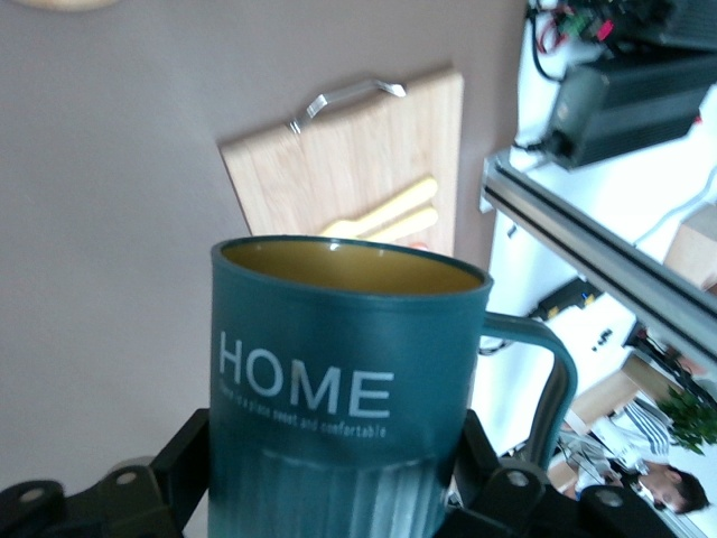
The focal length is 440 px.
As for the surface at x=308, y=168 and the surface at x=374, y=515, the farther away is the surface at x=308, y=168.
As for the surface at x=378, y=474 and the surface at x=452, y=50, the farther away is the surface at x=452, y=50.
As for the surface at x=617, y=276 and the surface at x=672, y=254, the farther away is the surface at x=672, y=254.
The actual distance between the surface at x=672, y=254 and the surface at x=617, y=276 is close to 32 in.
